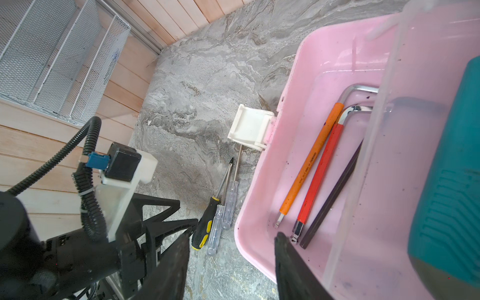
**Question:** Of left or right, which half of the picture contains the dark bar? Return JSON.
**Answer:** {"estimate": "right"}

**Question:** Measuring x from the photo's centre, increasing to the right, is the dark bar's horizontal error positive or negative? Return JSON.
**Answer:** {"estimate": "positive"}

